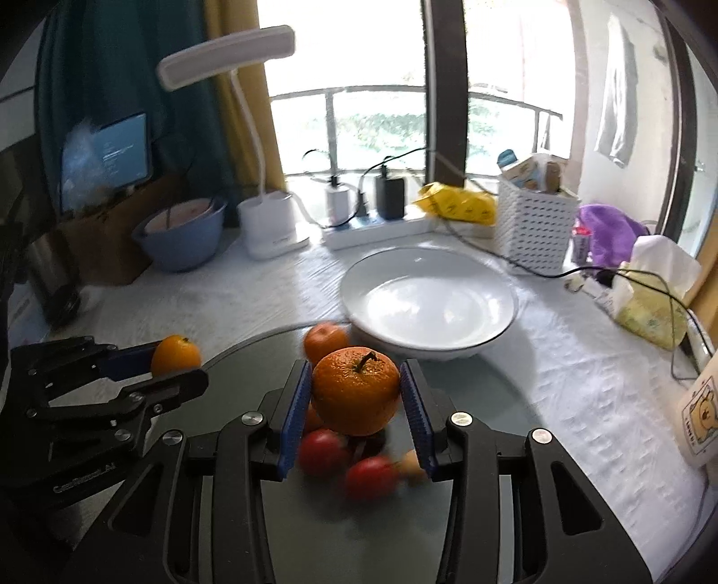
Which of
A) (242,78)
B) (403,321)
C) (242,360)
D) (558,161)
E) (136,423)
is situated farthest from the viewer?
(558,161)

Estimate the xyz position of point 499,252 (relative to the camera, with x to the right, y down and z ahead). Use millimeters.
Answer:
(206, -58, 352)

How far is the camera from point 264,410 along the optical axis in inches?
3.32

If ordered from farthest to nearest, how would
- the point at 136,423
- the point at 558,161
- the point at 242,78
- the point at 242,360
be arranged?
the point at 558,161 > the point at 242,78 > the point at 242,360 > the point at 136,423

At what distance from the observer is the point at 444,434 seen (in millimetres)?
72

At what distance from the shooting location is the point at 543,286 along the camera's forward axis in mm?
296

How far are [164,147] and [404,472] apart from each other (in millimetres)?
652

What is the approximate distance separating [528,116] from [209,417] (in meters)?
2.360

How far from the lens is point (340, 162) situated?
5.971 feet

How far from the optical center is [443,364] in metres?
0.222

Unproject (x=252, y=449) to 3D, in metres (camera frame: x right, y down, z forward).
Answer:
(-0.030, 0.046, 0.068)

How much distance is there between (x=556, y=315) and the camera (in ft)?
0.835

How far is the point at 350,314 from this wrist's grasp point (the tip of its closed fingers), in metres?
0.107

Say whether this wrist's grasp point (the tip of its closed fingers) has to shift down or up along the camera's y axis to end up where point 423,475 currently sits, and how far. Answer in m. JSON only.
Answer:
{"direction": "down", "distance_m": 0.069}

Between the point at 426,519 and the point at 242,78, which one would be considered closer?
the point at 426,519

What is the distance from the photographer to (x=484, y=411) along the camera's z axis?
0.180 meters

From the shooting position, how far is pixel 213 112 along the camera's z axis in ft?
1.107

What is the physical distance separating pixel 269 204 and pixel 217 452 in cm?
39.5

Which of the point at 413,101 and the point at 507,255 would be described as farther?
the point at 413,101

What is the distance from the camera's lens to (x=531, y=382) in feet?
0.637

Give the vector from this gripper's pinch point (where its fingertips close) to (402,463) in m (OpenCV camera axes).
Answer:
(0.027, 0.063, 0.008)

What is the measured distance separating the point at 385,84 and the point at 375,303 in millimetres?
1830

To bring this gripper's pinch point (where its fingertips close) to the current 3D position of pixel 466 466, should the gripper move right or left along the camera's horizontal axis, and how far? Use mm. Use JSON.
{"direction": "right", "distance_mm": 28}

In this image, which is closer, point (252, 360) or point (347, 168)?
point (252, 360)

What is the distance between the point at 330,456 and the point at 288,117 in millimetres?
2025

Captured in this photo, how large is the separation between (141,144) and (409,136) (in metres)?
1.713

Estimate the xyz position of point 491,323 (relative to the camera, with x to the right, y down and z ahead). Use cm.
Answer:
(12.9, 2.8, 23.9)
